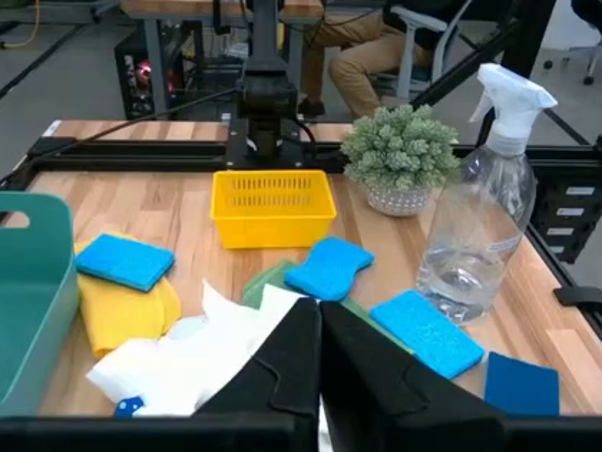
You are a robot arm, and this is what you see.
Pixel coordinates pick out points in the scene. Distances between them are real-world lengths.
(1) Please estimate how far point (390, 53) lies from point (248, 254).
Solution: 190 cm
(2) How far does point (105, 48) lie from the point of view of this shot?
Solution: Approximately 395 cm.
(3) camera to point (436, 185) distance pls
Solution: It's roughly 61 cm from the lens.
